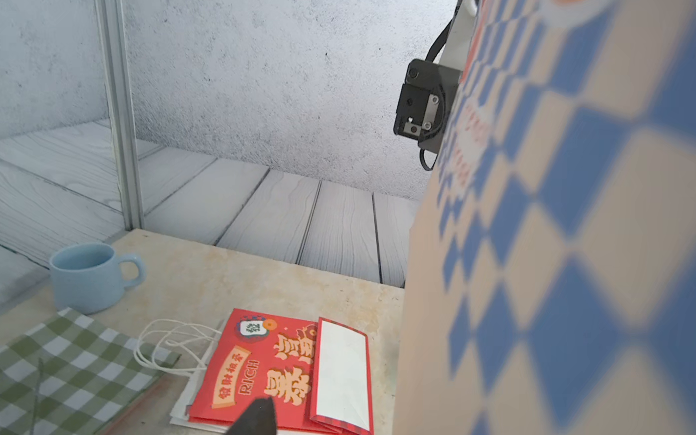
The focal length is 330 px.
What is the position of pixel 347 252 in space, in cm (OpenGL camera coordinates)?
(0.3, -8.4, -84.9)

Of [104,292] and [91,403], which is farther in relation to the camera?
[104,292]

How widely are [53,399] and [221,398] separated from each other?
0.203 meters

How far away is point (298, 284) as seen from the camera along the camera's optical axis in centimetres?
77.2

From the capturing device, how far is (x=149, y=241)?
2.644 ft

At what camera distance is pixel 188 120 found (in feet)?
2.602

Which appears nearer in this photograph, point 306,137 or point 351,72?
point 351,72

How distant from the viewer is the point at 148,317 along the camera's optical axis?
617mm

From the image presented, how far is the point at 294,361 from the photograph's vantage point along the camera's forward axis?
580 millimetres

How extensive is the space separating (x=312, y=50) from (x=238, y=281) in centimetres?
48.2

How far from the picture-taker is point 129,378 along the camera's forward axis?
50.1 cm

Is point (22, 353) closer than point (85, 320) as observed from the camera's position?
Yes

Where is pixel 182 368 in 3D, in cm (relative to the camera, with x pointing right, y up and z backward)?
(-25.2, -21.8, -53.6)

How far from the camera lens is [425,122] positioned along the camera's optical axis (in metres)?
0.284

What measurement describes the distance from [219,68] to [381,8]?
1.179 ft

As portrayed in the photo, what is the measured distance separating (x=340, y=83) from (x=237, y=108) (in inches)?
9.50

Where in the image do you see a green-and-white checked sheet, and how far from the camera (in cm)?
(10, 390), 45.6 cm

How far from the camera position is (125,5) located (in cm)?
71.2
